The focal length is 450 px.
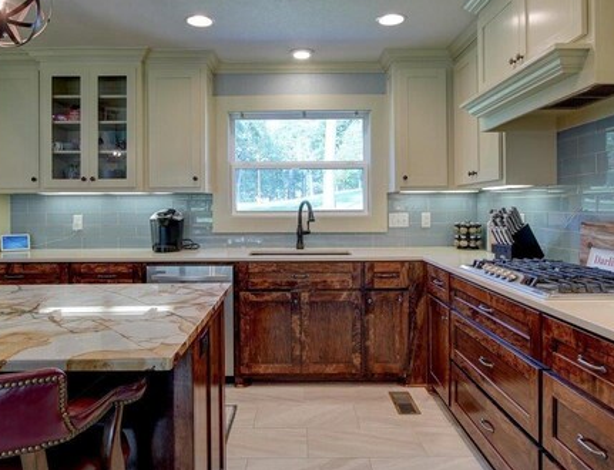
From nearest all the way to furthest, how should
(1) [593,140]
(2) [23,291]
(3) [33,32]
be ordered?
(3) [33,32], (2) [23,291], (1) [593,140]

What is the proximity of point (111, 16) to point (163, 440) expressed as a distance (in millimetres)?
2499

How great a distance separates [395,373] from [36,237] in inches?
119

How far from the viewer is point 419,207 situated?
374cm

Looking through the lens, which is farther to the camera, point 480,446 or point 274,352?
point 274,352

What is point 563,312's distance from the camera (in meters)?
1.52

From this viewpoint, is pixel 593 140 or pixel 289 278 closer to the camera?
pixel 593 140

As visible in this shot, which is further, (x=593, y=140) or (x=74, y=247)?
(x=74, y=247)

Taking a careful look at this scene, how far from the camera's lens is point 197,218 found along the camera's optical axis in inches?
146

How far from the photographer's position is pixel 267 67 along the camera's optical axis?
358cm

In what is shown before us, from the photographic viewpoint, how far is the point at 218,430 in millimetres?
1865

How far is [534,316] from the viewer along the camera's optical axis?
1.70 meters

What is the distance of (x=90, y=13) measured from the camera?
2.64 meters

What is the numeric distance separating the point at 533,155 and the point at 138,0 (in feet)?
7.90

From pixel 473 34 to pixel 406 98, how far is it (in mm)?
639

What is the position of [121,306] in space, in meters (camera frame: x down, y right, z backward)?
(0.25, -0.65, -1.59)

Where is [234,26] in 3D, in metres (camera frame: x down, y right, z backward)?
(-1.35, -0.47, -2.85)

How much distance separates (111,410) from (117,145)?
8.84 feet

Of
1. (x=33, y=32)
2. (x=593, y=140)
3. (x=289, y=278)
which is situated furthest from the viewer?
(x=289, y=278)

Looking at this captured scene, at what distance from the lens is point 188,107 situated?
3.36 metres

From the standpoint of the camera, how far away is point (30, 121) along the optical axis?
3.31 metres

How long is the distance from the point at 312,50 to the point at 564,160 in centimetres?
185

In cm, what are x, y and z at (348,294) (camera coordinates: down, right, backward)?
(40, 28, -314)
